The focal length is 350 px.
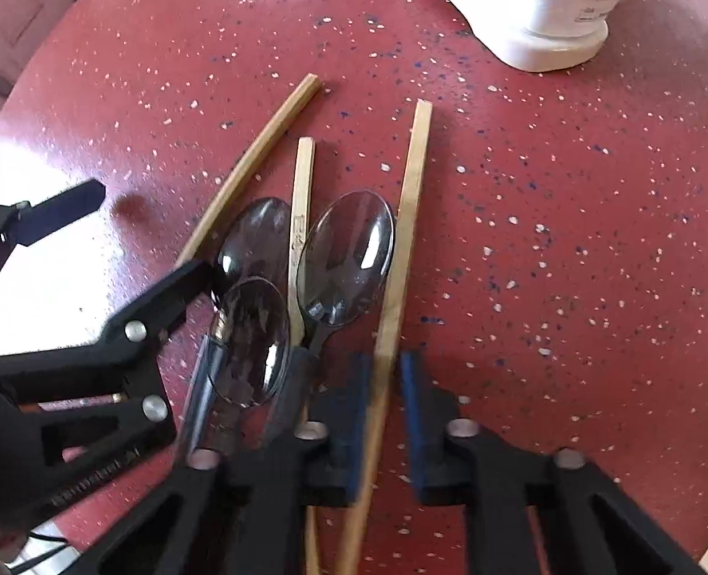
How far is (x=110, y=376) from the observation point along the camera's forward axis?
91mm

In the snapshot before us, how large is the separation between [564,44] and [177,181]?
0.226 m

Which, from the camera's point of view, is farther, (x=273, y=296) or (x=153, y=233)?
(x=153, y=233)

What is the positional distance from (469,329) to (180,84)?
22.2 cm

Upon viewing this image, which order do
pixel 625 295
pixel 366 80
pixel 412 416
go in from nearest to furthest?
pixel 412 416 < pixel 625 295 < pixel 366 80

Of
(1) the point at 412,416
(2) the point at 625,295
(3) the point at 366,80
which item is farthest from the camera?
(3) the point at 366,80

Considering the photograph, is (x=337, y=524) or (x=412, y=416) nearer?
(x=412, y=416)

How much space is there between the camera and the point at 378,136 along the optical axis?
16.0cm

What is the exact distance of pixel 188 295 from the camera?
0.137 m

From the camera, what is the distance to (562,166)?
0.145 meters

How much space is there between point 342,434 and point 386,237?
8.8cm

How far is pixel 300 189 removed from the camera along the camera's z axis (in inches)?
6.25

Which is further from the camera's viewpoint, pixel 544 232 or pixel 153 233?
pixel 153 233

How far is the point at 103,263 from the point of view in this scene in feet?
0.574

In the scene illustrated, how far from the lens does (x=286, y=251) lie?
154 mm

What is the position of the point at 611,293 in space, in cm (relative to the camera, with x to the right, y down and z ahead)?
(12.2, 0.4, 13.6)

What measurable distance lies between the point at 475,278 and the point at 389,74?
0.116 metres

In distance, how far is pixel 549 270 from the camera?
0.465 ft

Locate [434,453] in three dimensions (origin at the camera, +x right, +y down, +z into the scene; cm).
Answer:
(1.8, 3.9, 7.4)

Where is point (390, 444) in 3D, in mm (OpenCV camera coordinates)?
(15, 70, 145)

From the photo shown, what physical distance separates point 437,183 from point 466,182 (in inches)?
0.53

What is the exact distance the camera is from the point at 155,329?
4.32 inches

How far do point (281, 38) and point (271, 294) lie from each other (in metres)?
0.157
